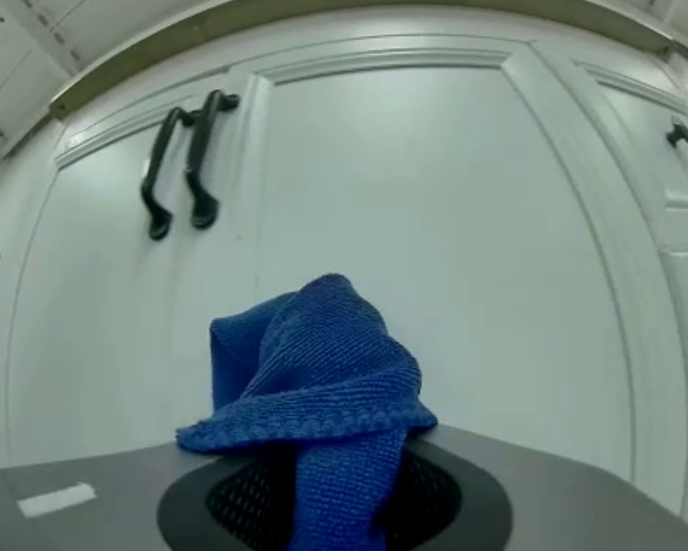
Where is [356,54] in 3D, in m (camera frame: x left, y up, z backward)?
(-0.012, 0.184, -0.179)

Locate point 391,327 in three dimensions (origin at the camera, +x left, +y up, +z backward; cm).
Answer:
(-2.1, -2.3, -11.2)

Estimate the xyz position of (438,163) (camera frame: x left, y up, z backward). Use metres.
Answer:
(-0.054, 0.064, -0.137)

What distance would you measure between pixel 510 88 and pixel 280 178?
7.32 inches

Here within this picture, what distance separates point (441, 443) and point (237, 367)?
84 mm

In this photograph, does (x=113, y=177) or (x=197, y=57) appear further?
(x=197, y=57)

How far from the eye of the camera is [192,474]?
0.054 m

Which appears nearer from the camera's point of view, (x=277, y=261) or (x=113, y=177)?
(x=277, y=261)

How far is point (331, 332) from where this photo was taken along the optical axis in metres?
0.093

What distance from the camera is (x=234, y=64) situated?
0.198 m

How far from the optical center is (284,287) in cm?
12.3

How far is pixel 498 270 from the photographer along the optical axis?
0.114 meters

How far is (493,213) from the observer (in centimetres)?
12.4

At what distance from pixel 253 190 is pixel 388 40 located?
0.612 feet

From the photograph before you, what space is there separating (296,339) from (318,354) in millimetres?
10

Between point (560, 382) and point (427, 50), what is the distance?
9.84 inches

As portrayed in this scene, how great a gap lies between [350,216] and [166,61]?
13.40 inches

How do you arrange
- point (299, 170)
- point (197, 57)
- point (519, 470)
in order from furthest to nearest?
point (197, 57) > point (299, 170) > point (519, 470)

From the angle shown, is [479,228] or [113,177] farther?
[113,177]

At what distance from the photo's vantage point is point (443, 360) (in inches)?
4.11

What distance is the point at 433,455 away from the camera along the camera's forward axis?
64mm

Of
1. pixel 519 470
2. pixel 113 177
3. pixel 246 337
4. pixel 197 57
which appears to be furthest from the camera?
pixel 197 57

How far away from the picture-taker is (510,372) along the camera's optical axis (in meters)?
0.099
